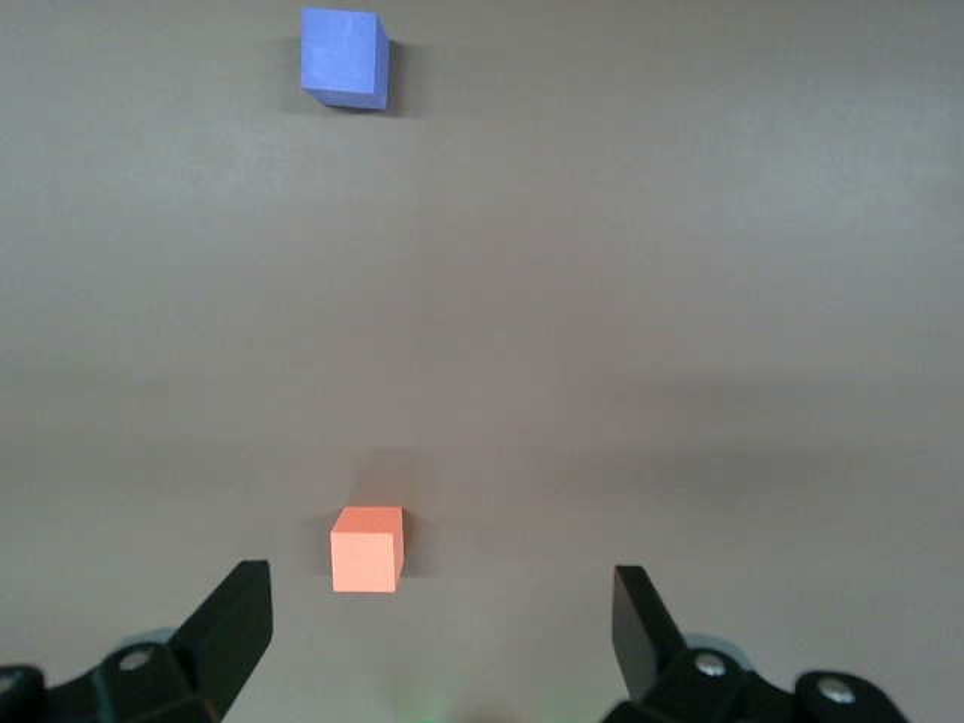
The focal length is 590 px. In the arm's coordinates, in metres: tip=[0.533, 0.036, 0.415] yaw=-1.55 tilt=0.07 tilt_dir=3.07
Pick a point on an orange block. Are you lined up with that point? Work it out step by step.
Orange block: at (366, 533)
Going straight down, the gripper lands at: (473, 347)
Error right in the image ≈ -0.104 m
Error up in the image ≈ -0.170 m
Image right, in the arm's axes = (cos(yaw), sin(yaw)) = (cos(-1.55), sin(-1.55)) = (0.021, -1.000)
Image up, in the arm's axes = (-sin(yaw), cos(yaw)) = (1.000, 0.021)
Move = error right × image right + error up × image up = -0.104 × (0.021, -1.000) + (-0.170) × (1.000, 0.021) = (-0.172, 0.100) m
Target = tip + move = (0.533, 0.036) + (-0.172, 0.100) = (0.361, 0.136) m
Length of the move = √((-0.172)² + 0.100²) = 0.199 m
Lined up (within 0.02 m)? 0.199 ≥ 0.02, so no
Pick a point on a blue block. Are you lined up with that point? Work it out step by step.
Blue block: at (342, 41)
Going straight down, the gripper lands at: (473, 347)
Error right in the image ≈ -0.099 m
Error up in the image ≈ 0.259 m
Image right, in the arm's axes = (cos(yaw), sin(yaw)) = (cos(-1.55), sin(-1.55)) = (0.021, -1.000)
Image up, in the arm's axes = (-sin(yaw), cos(yaw)) = (1.000, 0.021)
Move = error right × image right + error up × image up = -0.099 × (0.021, -1.000) + 0.259 × (1.000, 0.021) = (0.257, 0.104) m
Target = tip + move = (0.533, 0.036) + (0.257, 0.104) = (0.790, 0.140) m
Length of the move = √(0.257² + 0.104²) = 0.277 m
Lined up (within 0.02 m)? 0.277 ≥ 0.02, so no
